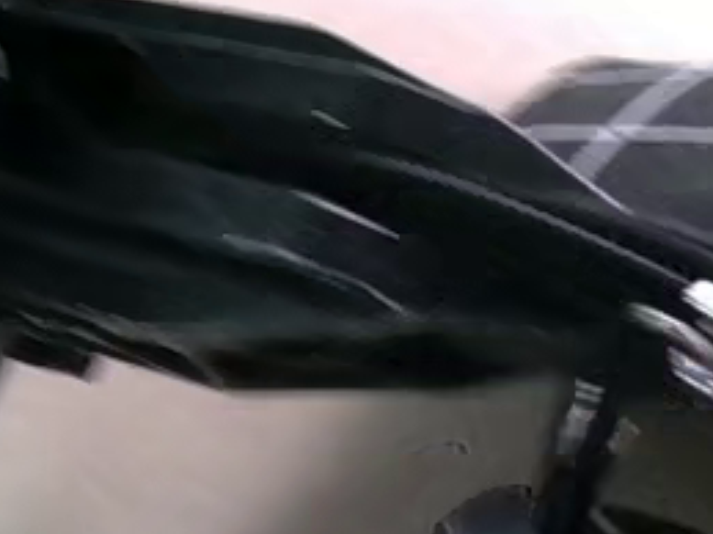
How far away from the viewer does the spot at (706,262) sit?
82 millimeters
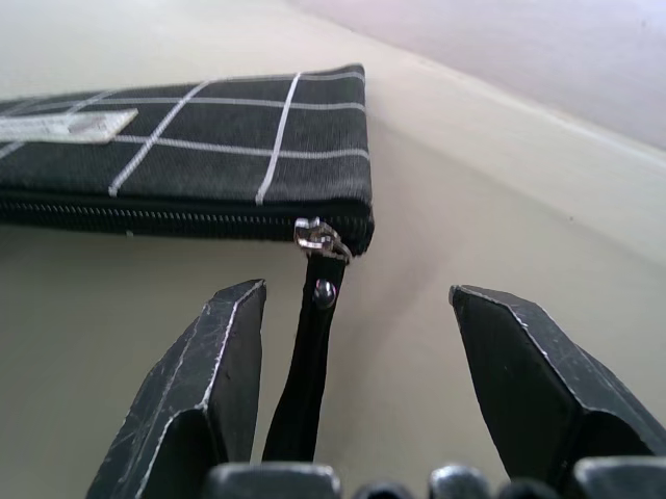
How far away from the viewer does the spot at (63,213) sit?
120 millimeters
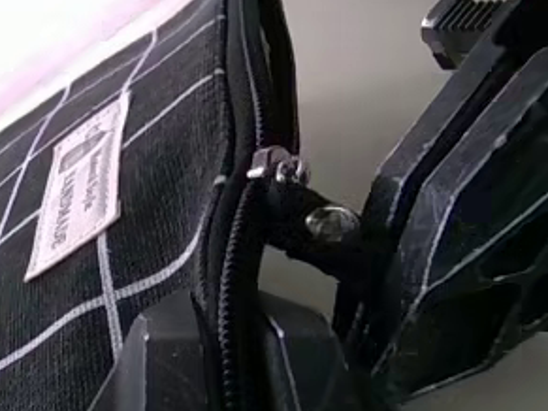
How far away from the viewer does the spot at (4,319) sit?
132 millimeters
